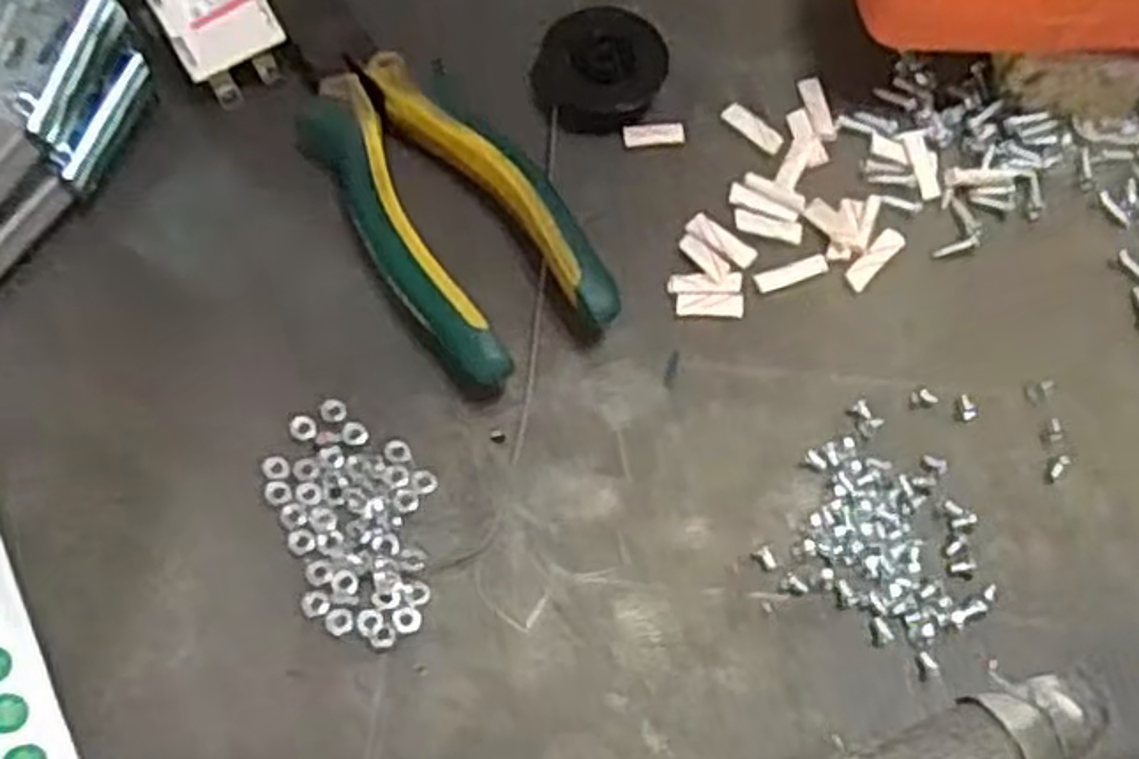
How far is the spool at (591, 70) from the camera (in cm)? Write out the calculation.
Endpoints: (530, 70), (669, 70)
Actual span ~ 4.3 cm
Span in pixels = 669 - 530 = 139 px
Focal length ~ 1120 px
Depth = focal length * actual span / span in pixels = 1120 * 4.3 / 139 = 34.6 cm
